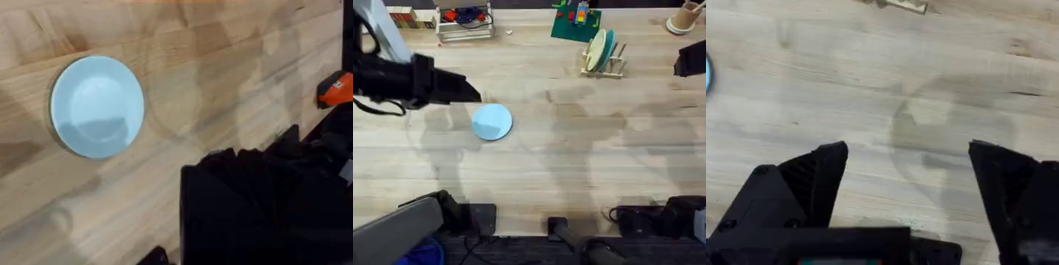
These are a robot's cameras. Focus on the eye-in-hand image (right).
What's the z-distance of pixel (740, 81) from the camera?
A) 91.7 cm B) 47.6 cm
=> B
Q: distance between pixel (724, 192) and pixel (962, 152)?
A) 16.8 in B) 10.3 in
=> A
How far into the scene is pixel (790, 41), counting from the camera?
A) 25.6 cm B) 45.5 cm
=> B
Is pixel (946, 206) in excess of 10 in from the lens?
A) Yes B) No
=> A
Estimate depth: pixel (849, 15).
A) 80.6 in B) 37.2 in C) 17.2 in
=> C
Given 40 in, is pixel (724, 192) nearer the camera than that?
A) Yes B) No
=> A
